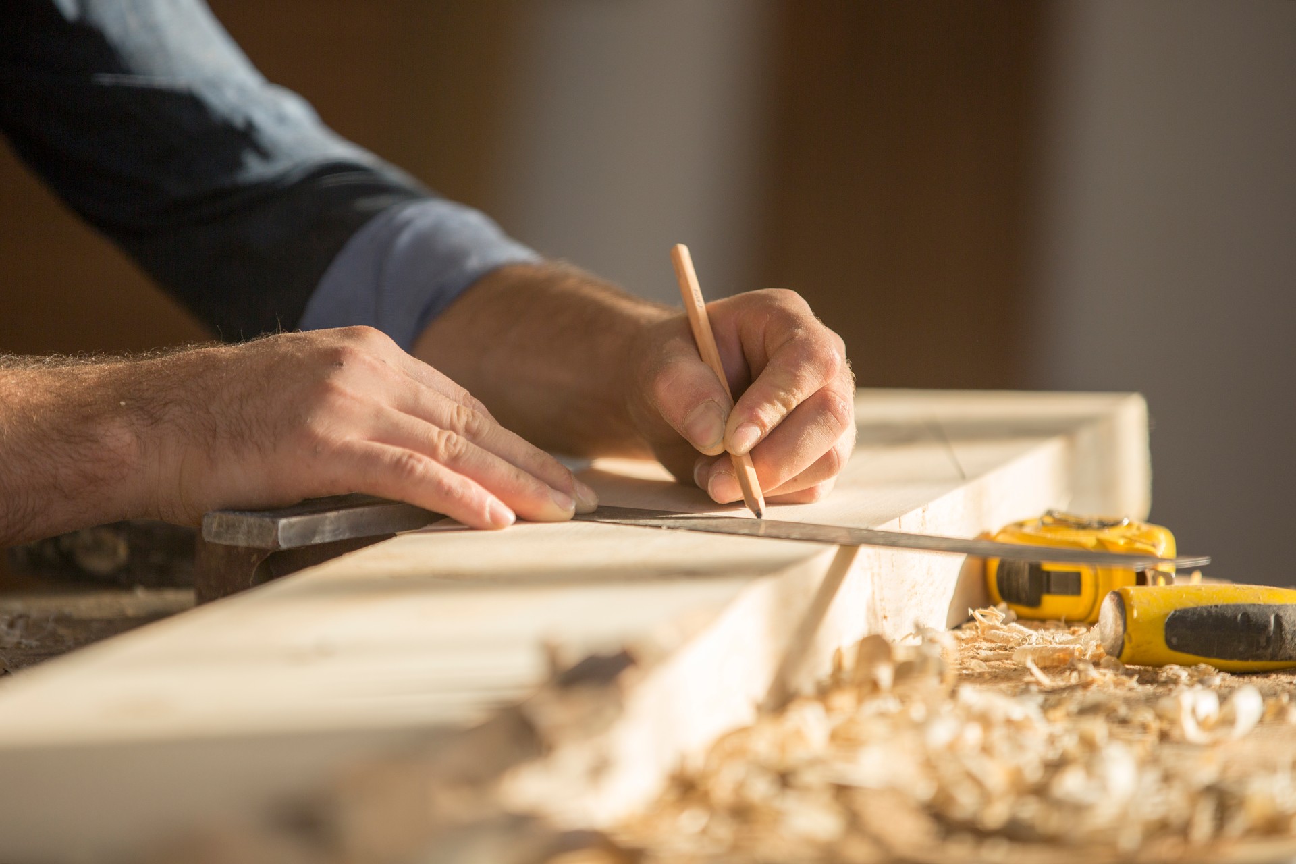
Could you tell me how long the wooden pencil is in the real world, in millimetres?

108 millimetres

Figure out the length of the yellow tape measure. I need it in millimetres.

69 millimetres

